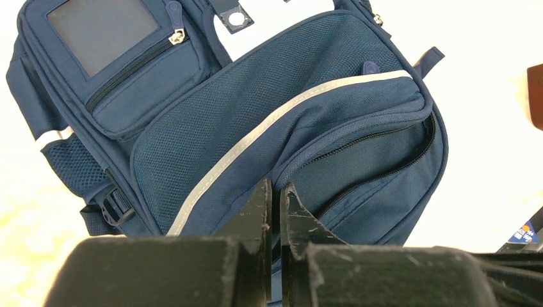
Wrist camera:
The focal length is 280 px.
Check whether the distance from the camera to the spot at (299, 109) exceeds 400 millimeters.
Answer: no
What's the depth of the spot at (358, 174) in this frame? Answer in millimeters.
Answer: 227
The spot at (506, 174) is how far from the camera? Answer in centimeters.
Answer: 42.6
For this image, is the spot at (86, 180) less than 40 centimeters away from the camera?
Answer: yes
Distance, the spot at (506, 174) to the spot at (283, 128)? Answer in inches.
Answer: 17.4
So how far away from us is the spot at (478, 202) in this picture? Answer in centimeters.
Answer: 40.9
